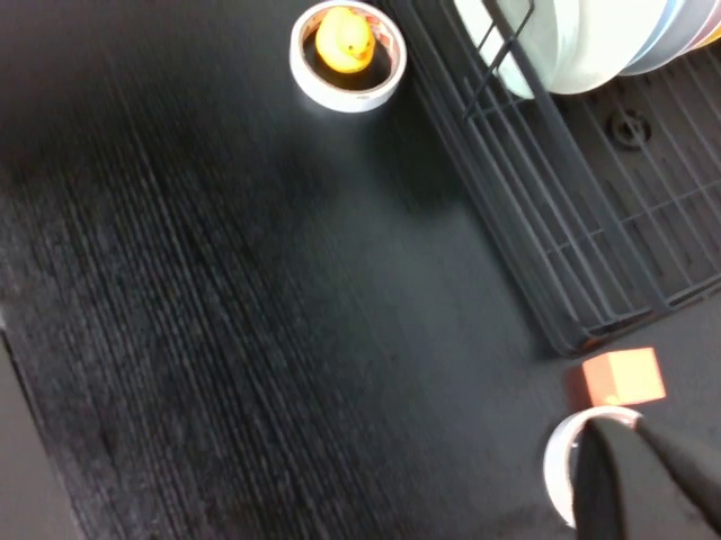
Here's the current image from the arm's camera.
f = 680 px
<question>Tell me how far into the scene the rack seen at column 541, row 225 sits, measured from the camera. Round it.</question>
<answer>About 21 inches from the camera.</answer>
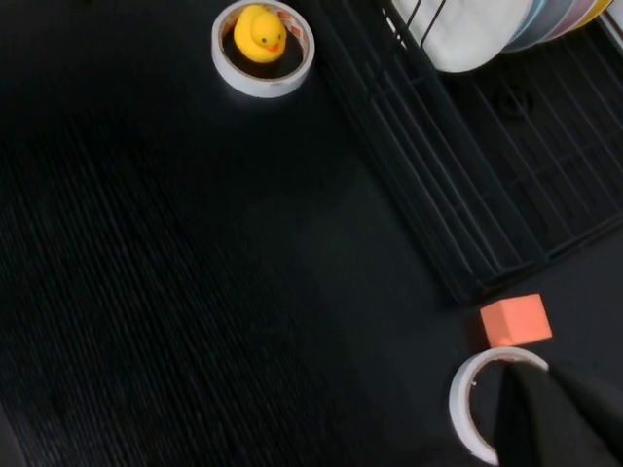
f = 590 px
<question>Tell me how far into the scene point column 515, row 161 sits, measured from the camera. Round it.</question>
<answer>About 22 inches from the camera.</answer>
